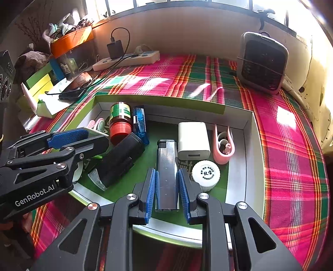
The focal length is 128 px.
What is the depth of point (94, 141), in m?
0.11
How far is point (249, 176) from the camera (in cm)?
11.2
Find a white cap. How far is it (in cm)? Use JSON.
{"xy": [205, 172], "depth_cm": 10.9}
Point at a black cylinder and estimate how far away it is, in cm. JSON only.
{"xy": [120, 158], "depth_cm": 11.9}
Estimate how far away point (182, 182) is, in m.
0.10
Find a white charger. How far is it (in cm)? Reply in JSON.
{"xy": [194, 139], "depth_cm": 12.9}
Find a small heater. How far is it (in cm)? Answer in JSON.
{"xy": [262, 62], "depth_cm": 16.8}
